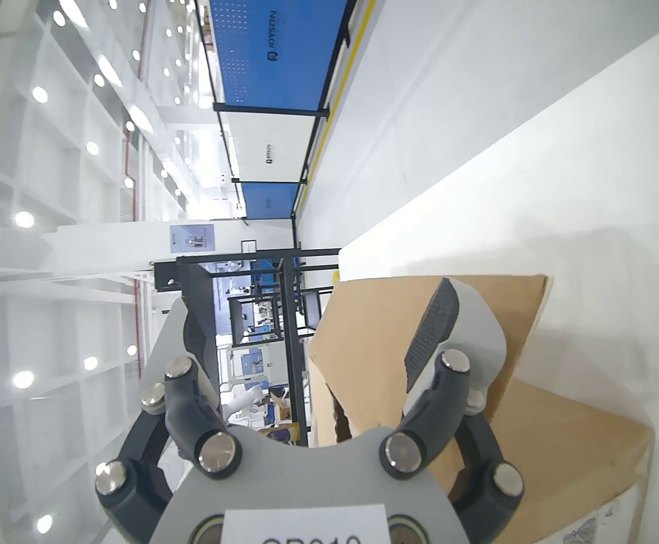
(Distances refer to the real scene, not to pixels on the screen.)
The vector from the point at x=132, y=252 to the point at x=398, y=55 has a length of 4.1 metres.
The vector from the point at x=128, y=242 to the point at x=551, y=318 has a length of 4.6 metres.
The vector from the point at x=249, y=489 to the point at x=377, y=101 has a length of 2.1 metres.
